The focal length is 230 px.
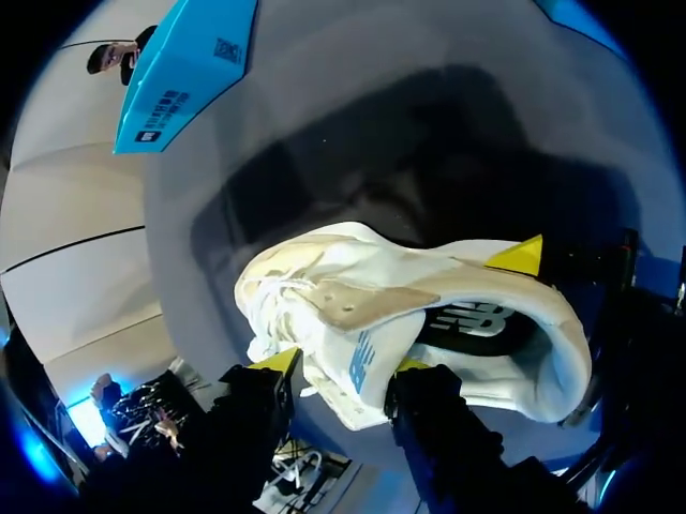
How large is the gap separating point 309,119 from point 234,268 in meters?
0.222

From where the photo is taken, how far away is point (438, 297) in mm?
87

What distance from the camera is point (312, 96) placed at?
0.613ft

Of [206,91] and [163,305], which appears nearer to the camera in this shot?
[206,91]

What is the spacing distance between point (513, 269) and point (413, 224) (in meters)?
0.092

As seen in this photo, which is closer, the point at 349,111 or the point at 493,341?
the point at 493,341

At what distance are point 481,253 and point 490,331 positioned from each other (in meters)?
0.056

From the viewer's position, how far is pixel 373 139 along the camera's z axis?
0.173 metres

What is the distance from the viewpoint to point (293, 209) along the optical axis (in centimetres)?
22.8

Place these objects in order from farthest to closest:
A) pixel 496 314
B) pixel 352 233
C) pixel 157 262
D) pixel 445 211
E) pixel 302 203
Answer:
pixel 157 262, pixel 302 203, pixel 352 233, pixel 445 211, pixel 496 314

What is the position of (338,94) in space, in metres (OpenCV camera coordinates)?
(-0.003, -0.162, 0.175)

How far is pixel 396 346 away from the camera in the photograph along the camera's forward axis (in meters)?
0.087

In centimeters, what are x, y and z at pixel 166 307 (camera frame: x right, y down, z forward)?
(-55.3, 14.5, 55.2)

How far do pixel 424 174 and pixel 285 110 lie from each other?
0.167 metres

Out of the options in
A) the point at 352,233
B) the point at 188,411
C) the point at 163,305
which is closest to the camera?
the point at 352,233

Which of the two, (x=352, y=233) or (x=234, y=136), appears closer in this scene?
(x=352, y=233)

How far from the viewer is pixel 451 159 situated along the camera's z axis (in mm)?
148

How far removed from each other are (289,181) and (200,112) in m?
0.274

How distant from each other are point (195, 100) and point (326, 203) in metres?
0.306

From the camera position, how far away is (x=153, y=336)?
1289 mm

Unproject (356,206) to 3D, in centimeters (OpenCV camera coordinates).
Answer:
(1.4, -5.0, 19.6)

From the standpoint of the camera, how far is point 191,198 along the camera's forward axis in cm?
33.0

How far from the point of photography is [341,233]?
0.638ft
